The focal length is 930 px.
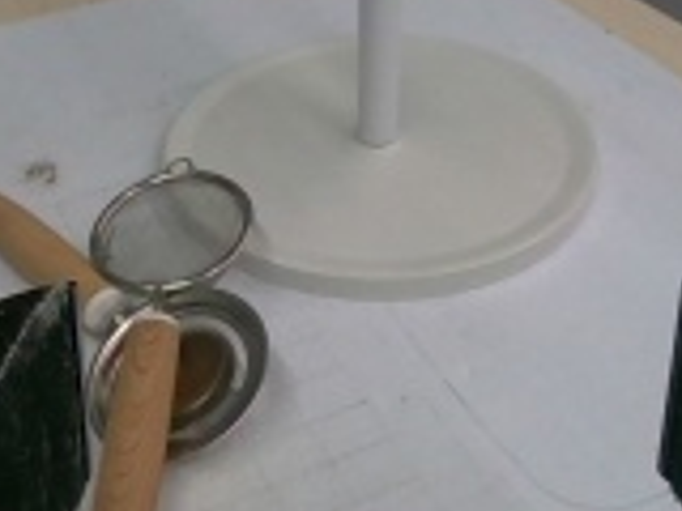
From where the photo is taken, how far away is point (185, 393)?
32.6cm

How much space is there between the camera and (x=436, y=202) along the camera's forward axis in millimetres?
415

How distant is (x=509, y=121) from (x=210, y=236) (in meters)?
0.16

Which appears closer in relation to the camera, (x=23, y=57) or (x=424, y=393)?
(x=424, y=393)

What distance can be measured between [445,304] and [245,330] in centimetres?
8.7

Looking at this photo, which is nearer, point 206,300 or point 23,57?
point 206,300

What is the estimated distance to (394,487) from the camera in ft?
1.02

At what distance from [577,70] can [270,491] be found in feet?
1.06

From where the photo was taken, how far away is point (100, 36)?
1.873 feet

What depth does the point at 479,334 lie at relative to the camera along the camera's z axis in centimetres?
36.7

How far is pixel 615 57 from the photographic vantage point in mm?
537

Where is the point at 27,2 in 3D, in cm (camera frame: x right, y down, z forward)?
(-21.2, -17.0, 62.1)

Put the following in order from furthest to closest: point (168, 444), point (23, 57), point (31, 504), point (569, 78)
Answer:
point (23, 57)
point (569, 78)
point (168, 444)
point (31, 504)

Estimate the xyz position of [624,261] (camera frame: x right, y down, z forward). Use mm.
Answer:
(119, 3, 400)

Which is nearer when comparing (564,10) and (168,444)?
(168,444)

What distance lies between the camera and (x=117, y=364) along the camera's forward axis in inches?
12.97

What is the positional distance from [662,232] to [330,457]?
190mm

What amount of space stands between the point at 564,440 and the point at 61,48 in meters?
0.39

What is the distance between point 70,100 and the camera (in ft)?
1.68

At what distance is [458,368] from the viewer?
0.35m

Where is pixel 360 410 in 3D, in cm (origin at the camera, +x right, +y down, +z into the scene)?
(0.7, 5.7, 33.7)

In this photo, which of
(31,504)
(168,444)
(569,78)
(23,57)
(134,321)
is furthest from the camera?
(23,57)

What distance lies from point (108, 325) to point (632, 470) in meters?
0.20
